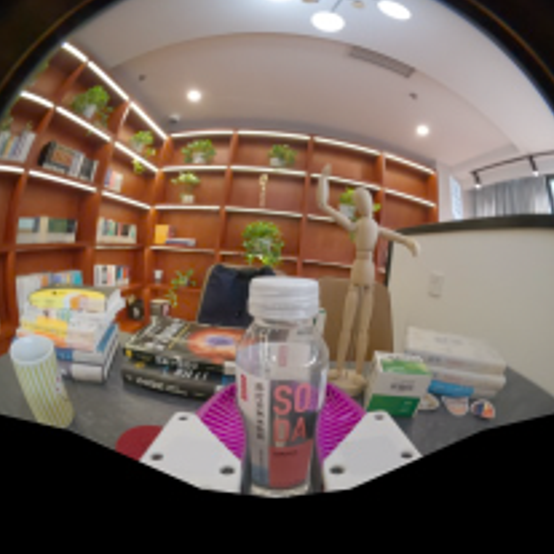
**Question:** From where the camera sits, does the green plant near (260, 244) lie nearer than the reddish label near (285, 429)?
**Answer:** no

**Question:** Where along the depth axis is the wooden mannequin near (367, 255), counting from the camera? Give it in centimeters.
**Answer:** roughly 33.6 cm

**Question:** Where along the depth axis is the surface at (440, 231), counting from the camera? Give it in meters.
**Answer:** roughly 0.771 m

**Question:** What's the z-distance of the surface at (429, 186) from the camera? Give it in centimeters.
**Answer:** roughly 220.0 cm

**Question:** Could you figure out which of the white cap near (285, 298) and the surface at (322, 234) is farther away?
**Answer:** the surface at (322, 234)

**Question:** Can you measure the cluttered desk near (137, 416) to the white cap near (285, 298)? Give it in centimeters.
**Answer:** roughly 27.1 cm

